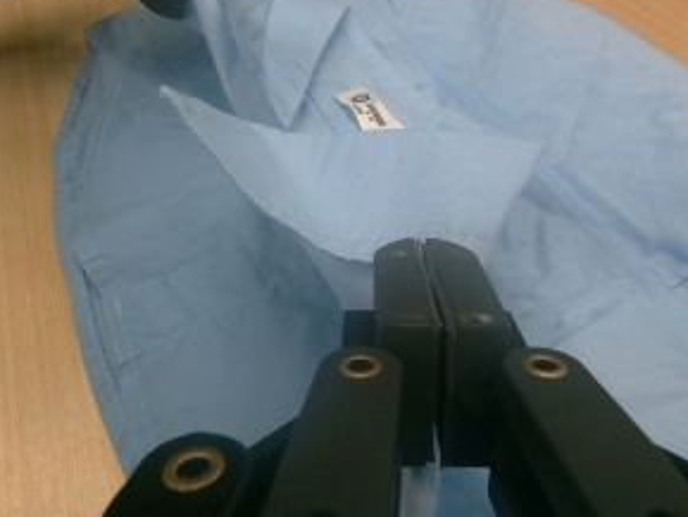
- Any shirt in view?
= yep
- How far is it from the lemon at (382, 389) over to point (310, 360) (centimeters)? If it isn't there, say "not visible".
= not visible
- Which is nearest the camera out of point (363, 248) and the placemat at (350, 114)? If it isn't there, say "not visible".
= not visible
